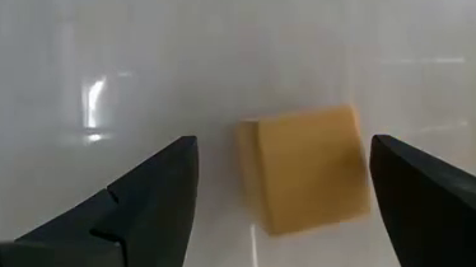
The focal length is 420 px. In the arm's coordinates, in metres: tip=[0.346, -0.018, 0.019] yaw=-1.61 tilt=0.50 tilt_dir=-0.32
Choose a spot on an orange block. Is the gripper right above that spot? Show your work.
Orange block: pixel (306, 167)
Going straight down, the gripper lands at: (295, 157)
Error right in the picture ≈ -0.001 m
Error up in the picture ≈ -0.002 m
Picture right, in the arm's axes = (cos(yaw), sin(yaw)) = (cos(-1.61), sin(-1.61)) = (-0.039, -0.999)
Picture up, in the arm's axes = (-sin(yaw), cos(yaw)) = (0.999, -0.039)
Move = error right · picture right + error up · picture up = -0.001 · (-0.039, -0.999) + (-0.002) · (0.999, -0.039) = (-0.002, 0.001) m
Target = tip + move = (0.346, -0.018) + (-0.002, 0.001) = (0.344, -0.017) m
Length of the move = √((-0.002)² + 0.001²) = 0.002 m
Lined up (within 0.02 m)? 0.002 < 0.02, so yes
